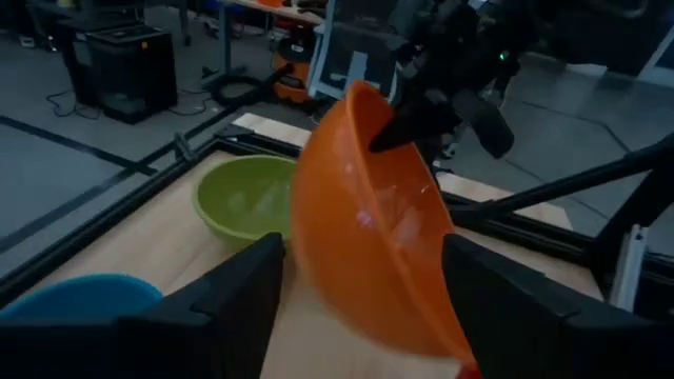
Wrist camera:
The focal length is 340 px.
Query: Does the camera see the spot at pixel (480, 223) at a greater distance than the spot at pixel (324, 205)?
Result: Yes.
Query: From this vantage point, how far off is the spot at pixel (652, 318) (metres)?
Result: Roughly 0.551m.
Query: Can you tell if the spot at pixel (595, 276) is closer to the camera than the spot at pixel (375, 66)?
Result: Yes.
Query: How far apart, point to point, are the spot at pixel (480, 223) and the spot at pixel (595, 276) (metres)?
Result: Roughly 0.203m.
